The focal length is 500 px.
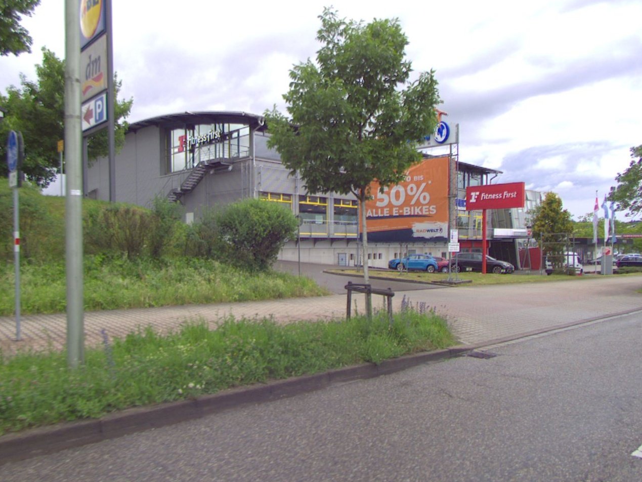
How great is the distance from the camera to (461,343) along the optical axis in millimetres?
9008

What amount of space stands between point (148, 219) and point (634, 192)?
2572cm

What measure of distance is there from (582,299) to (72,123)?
18127mm

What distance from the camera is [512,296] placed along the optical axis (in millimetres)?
17876

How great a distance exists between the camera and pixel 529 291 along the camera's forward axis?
20375 mm

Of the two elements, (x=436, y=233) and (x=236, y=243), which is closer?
(x=236, y=243)

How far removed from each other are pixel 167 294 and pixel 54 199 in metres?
7.17

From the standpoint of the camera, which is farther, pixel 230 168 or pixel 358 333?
pixel 230 168

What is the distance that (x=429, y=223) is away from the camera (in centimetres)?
2454

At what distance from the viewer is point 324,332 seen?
733cm

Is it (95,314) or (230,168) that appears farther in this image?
(230,168)

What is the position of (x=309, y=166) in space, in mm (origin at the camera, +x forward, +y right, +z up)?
(8030, -199, 1133)

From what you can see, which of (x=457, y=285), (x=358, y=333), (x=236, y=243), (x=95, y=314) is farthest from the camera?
(x=457, y=285)

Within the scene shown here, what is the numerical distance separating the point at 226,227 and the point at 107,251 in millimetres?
4393

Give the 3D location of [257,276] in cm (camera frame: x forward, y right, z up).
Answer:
(1489, -192, -102)

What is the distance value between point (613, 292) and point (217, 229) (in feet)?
55.0

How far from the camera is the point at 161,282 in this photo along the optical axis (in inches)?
508

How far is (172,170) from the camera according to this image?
42712 millimetres

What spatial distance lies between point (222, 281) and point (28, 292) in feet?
15.9

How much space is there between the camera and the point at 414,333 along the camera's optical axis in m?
8.55

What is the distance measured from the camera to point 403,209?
2528 cm

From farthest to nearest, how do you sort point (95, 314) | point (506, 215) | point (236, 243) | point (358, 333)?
point (506, 215) → point (236, 243) → point (95, 314) → point (358, 333)

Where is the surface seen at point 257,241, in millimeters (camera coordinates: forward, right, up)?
(16705, -2157, -29)
